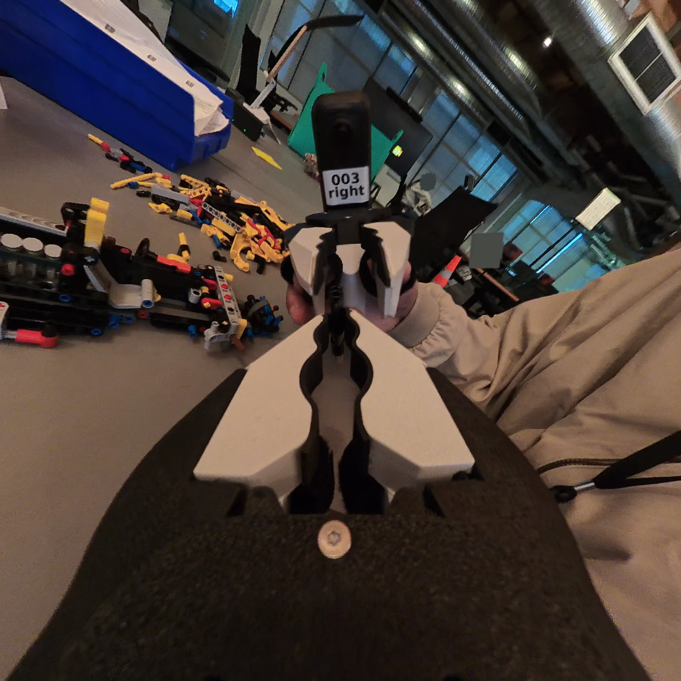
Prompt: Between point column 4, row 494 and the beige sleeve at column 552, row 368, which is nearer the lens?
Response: Point column 4, row 494

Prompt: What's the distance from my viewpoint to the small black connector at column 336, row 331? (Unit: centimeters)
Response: 13.7 centimeters

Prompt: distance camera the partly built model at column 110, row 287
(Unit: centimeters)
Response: 19.1 centimeters

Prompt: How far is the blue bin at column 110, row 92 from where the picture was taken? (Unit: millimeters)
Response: 348 millimeters

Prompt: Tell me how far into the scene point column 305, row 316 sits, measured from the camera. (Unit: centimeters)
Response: 22.2 centimeters

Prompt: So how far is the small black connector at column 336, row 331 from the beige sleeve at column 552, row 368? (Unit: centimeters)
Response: 33.6 centimeters

